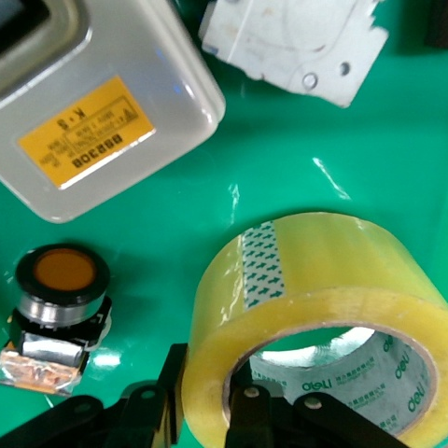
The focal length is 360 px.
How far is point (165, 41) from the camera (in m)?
0.08
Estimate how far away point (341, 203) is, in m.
0.15
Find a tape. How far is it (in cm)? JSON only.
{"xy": [326, 284], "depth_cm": 11.0}
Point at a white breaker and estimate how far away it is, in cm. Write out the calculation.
Location: (309, 47)
Opposite edges: (213, 53), (378, 53)
Size in the image = 378 - 213 = 165 px
Actual size: about 4.3 cm
Depth = focal length * actual size / size in the image = 360 * 4.3 / 165 = 9.4 cm
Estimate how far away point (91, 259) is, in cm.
15.4
